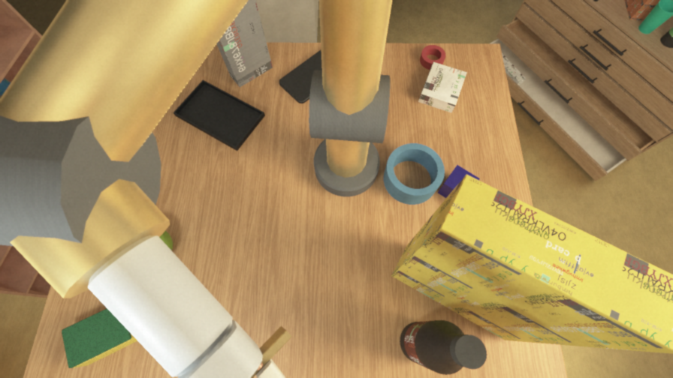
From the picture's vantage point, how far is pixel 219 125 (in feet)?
2.267

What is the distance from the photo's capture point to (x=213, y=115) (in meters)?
0.700

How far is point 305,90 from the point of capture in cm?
71.5

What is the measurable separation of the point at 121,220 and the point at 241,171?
18.36 inches

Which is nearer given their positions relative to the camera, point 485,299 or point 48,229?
point 48,229

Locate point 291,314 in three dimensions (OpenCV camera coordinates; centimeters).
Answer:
(-7.3, 20.2, 56.4)

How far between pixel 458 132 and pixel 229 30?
0.460 m

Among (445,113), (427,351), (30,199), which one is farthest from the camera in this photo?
(445,113)

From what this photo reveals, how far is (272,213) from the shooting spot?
24.69 inches

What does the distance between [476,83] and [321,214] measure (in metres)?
0.426

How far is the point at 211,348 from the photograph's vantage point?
0.208 meters

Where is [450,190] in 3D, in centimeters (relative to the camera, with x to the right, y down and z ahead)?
(19.6, 0.3, 60.5)

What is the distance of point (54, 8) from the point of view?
1.988 metres

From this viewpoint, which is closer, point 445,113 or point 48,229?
point 48,229

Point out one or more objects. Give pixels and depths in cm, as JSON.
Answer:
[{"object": "box", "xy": [536, 275], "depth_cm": 29.0}, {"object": "bottle", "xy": [442, 346], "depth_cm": 37.5}, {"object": "sponge", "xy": [95, 339], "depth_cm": 51.6}]

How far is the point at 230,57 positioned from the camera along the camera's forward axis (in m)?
0.650

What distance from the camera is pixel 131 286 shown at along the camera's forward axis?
0.199m

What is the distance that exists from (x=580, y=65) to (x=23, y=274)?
2.409 m
